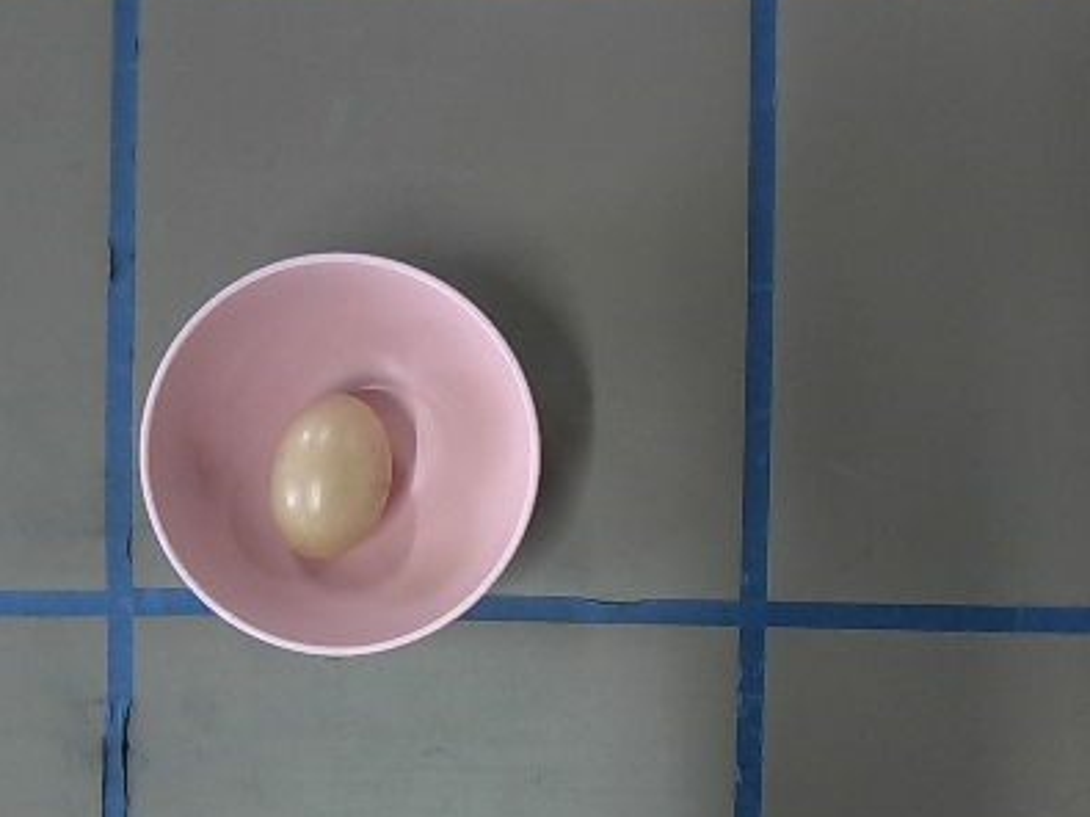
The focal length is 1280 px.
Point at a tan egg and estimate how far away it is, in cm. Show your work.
Position in the image: (332, 456)
Endpoints: (329, 396), (329, 556)
Size in pixels = 556 - 396 = 160 px
Real size ≈ 5.7 cm
Depth = focal length × real size / size in pixels = 1280 × 5.7 / 160 = 45.6 cm
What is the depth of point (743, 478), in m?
0.47
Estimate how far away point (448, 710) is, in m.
0.48
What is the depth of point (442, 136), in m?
0.47
